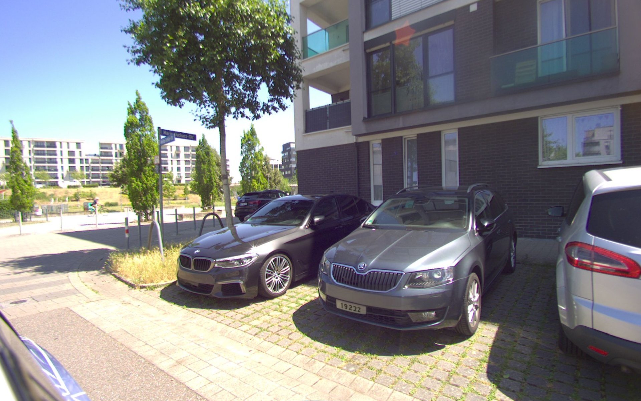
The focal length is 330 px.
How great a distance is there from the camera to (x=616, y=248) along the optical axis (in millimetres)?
2282

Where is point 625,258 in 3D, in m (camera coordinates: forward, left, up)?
(2.19, -2.04, -0.37)

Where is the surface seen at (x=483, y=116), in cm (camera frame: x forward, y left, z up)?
(908, -458, 219)

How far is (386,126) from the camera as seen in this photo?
10431 mm

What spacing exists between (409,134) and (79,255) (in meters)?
10.2

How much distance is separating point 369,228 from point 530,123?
21.9 feet

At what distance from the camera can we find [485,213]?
5.51 metres

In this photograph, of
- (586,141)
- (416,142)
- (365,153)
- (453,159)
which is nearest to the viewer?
(586,141)

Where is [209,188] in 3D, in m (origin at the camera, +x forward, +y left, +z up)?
(30.37, 9.65, 0.97)

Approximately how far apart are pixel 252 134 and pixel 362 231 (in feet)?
80.8

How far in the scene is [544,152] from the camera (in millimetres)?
8537

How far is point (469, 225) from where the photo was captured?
3.87 metres

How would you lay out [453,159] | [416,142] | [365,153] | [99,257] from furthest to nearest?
[365,153] > [416,142] > [453,159] > [99,257]

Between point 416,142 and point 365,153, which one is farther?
point 365,153

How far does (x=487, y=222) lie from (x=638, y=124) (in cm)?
626

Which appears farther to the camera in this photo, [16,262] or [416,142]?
[416,142]

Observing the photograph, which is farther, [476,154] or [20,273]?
[476,154]

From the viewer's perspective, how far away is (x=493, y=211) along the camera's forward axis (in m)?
5.64

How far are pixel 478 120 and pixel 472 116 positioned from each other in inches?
12.9

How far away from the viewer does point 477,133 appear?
9.30 meters

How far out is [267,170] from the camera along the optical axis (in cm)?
5282

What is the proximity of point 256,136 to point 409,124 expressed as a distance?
64.5 ft

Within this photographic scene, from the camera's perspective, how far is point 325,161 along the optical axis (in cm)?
1277
